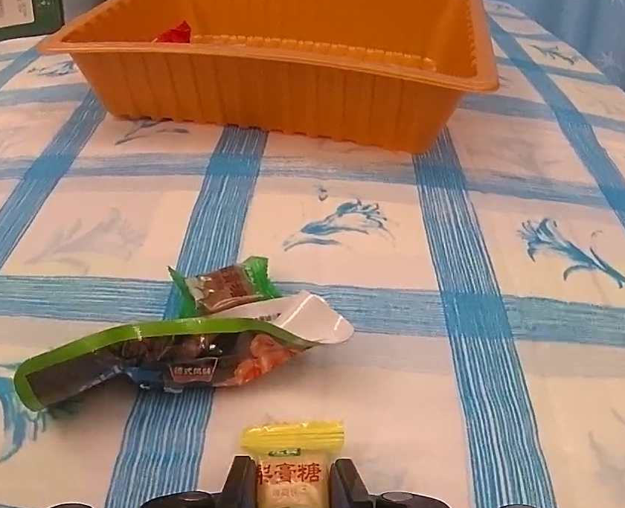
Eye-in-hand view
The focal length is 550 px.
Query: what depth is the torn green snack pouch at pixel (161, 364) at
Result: approximately 6.8 inches
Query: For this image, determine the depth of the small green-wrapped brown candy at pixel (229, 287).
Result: approximately 8.3 inches
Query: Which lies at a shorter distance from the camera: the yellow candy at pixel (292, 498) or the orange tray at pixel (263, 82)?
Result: the yellow candy
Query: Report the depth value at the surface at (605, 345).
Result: approximately 8.4 inches
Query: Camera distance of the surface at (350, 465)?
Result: approximately 5.0 inches
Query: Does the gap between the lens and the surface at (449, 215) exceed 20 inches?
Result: no
